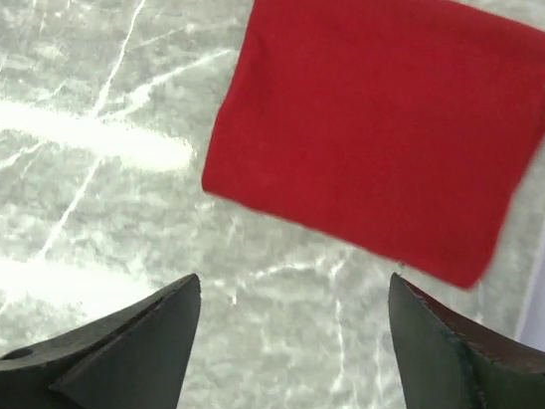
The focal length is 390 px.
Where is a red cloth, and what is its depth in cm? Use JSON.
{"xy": [381, 124], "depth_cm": 30.5}
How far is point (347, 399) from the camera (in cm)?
35.4
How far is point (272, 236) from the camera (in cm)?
33.5
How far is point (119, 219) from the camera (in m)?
0.324
